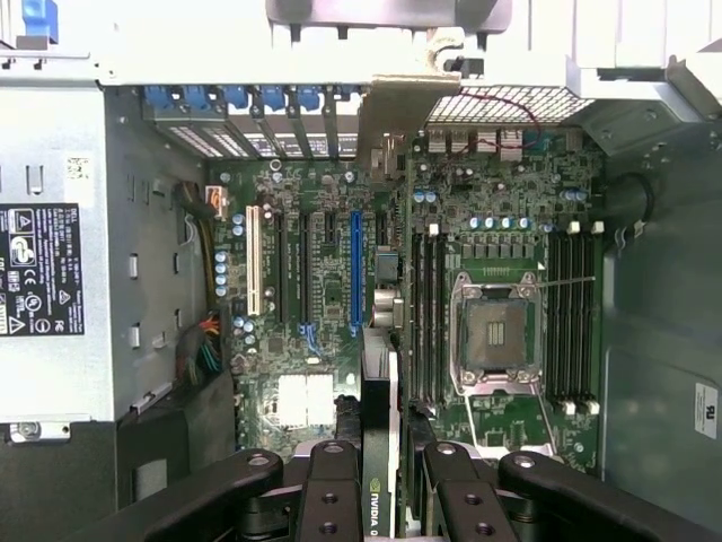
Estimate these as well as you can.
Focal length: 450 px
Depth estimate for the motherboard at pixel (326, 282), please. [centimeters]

36.3cm

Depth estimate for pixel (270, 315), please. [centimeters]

36.2cm

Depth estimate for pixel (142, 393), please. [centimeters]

24.9cm

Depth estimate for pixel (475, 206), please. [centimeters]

36.4cm

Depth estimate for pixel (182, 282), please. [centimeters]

31.3cm

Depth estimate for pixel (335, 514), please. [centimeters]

8.0cm

